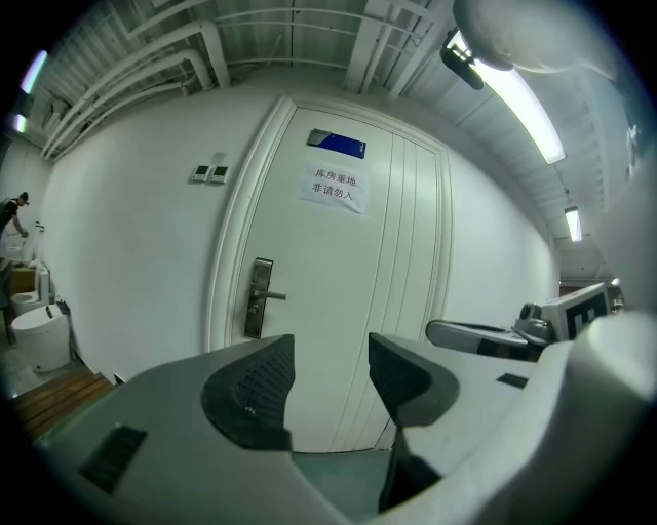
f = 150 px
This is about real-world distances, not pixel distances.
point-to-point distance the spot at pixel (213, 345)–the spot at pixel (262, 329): 23.8 centimetres.
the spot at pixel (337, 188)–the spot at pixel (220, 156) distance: 59.8 centimetres.
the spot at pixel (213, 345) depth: 51.6 centimetres.
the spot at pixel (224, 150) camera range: 57.4 centimetres.
